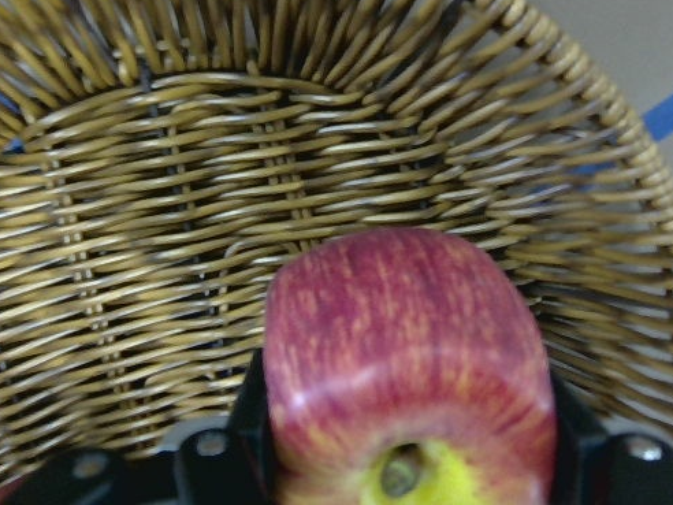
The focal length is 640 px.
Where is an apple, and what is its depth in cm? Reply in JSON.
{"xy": [409, 378], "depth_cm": 11.0}
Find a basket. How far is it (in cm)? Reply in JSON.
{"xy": [160, 93], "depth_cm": 17.0}
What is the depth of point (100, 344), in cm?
19.0
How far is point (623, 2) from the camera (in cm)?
17.9
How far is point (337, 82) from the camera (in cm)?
17.2
